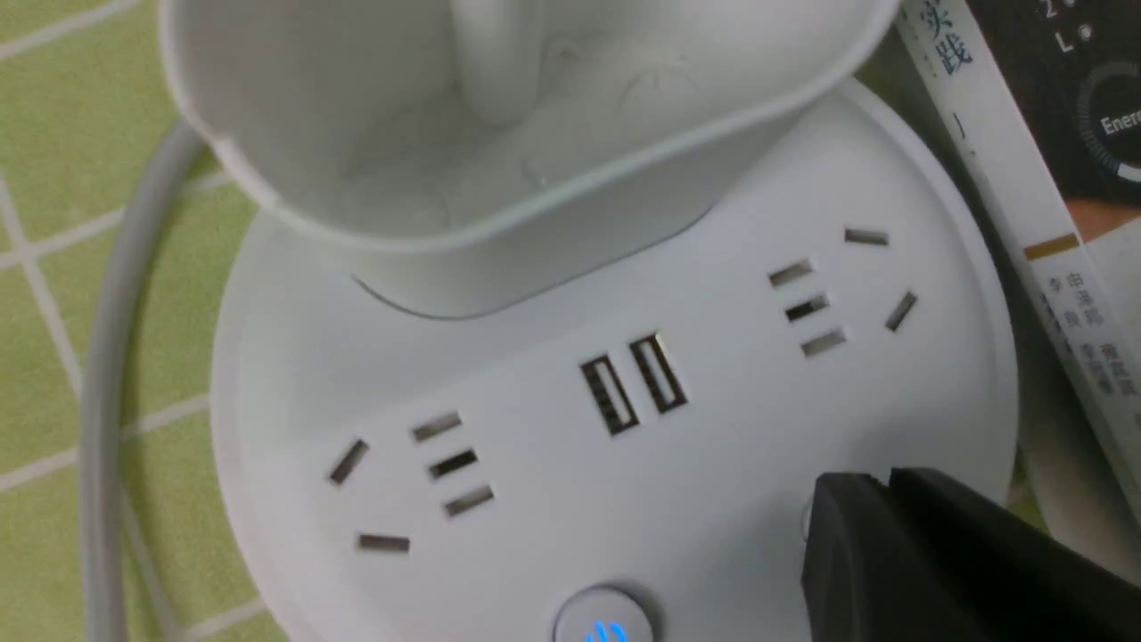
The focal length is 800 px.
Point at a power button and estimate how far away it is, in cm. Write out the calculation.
Position in the image: (600, 616)
Edge pixels: (559, 614), (644, 614)
Size in the image = 644 - 559 = 85 px
Physical size ≈ 1.3 cm
Distance from the camera = focal length * physical size / size in the image = 800 * 1.3 / 85 = 12.2 cm
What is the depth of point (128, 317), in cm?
14.6
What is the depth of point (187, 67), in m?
0.068
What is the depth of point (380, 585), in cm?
12.0
